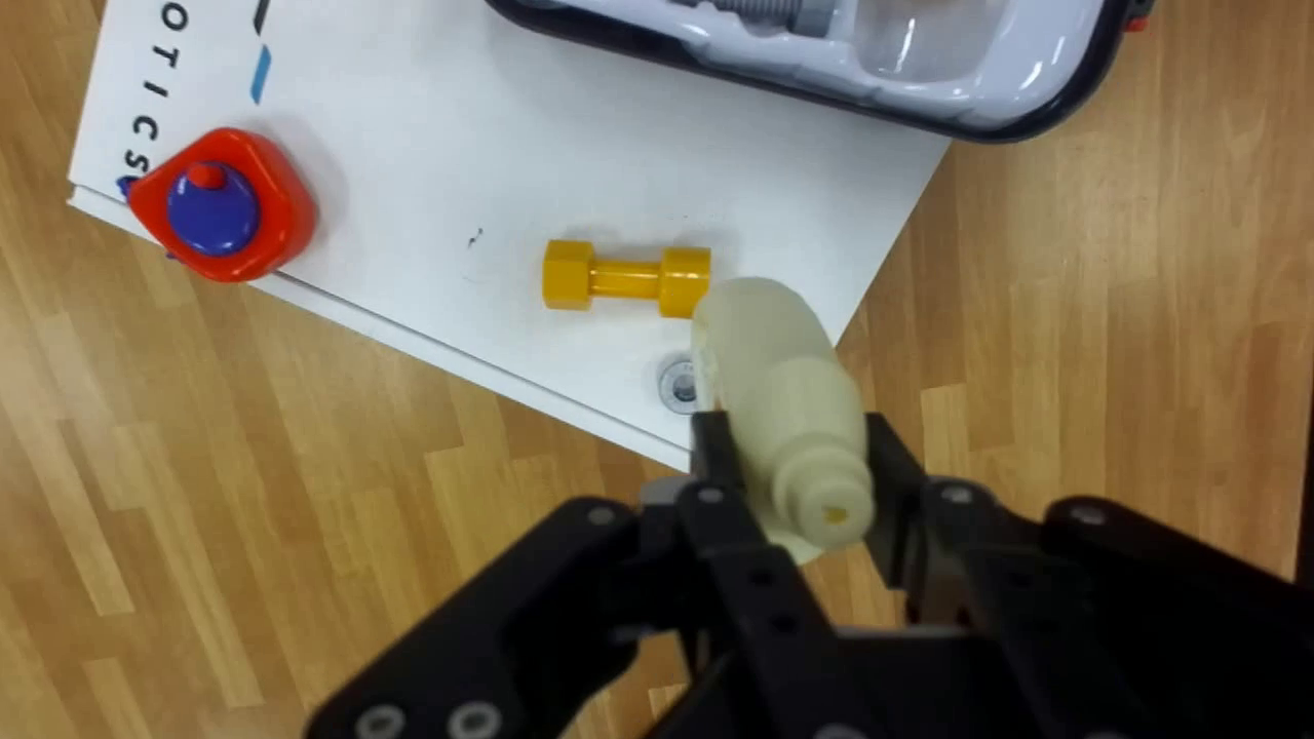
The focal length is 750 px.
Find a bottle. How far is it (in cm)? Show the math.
Location: (785, 381)
Opposite edges: (734, 440), (852, 379)
Size in the image = √((852 − 734)² + (440 − 379)²) = 133 px
Physical size ≈ 2.8 cm
Distance from the camera = focal length × physical size / size in the image = 750 × 2.8 / 133 = 15.8 cm
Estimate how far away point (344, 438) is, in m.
0.462
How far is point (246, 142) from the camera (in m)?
0.281
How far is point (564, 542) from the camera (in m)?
0.112
